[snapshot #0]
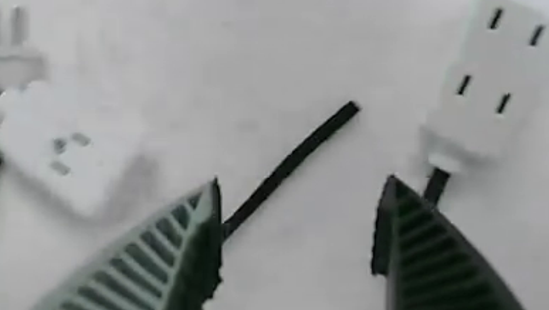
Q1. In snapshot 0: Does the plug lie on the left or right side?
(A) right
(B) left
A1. A

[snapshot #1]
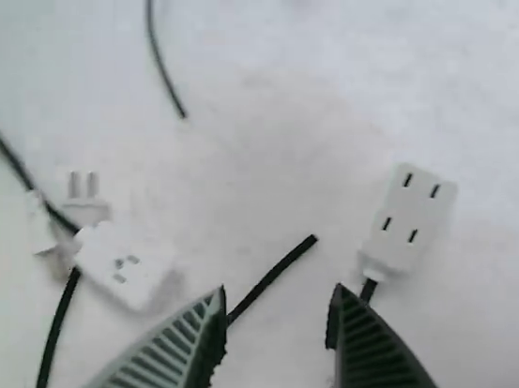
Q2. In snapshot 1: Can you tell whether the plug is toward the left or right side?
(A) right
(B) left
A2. A

